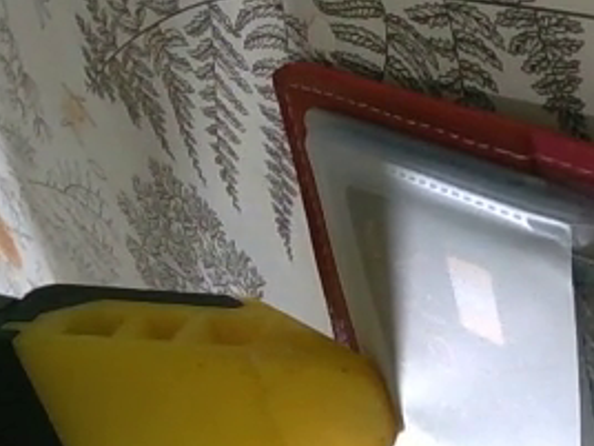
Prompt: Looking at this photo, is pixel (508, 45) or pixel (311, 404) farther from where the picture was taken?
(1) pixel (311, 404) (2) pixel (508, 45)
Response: (1)

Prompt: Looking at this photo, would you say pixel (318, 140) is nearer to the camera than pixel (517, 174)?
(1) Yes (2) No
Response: (2)

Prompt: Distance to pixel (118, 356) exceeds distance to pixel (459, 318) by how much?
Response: 21 mm.

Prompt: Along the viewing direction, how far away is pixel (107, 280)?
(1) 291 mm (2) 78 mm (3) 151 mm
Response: (1)

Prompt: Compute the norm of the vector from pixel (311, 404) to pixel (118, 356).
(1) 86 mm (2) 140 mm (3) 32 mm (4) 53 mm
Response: (3)

